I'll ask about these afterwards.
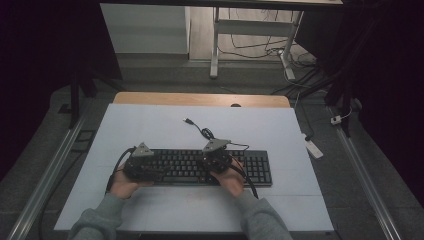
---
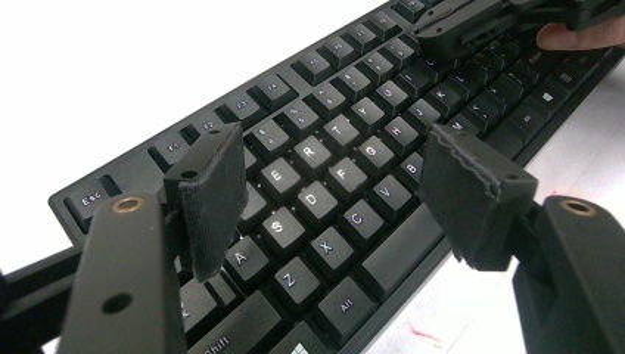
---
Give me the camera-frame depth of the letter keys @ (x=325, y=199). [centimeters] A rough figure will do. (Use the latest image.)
~14 centimetres.
